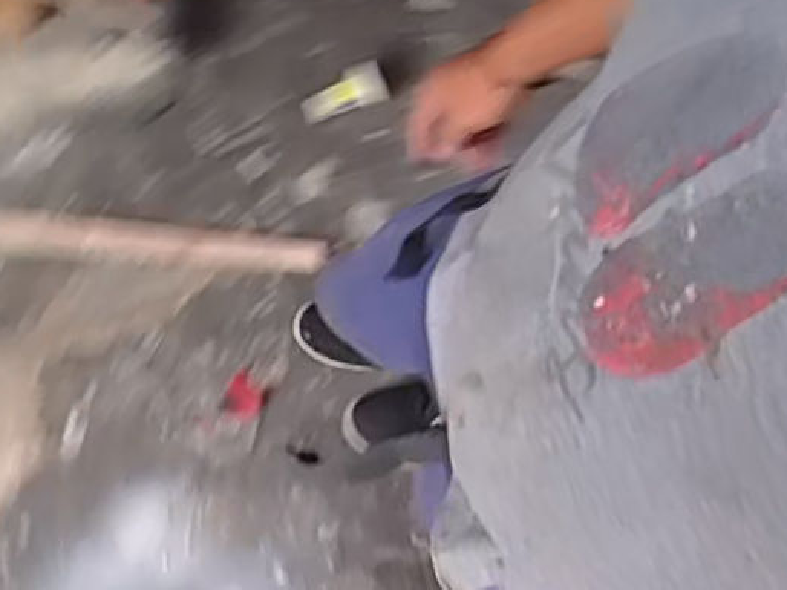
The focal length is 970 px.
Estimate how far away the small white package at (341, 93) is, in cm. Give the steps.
Edge pixels: (301, 105), (385, 78)
Physical span ≈ 13.7 cm
Span in the image = √((385 - 301)² + (105 - 78)²) = 88 px
Distance from the camera = focal length × physical span / span in the image = 970 × 13.7 / 88 = 151.0 cm
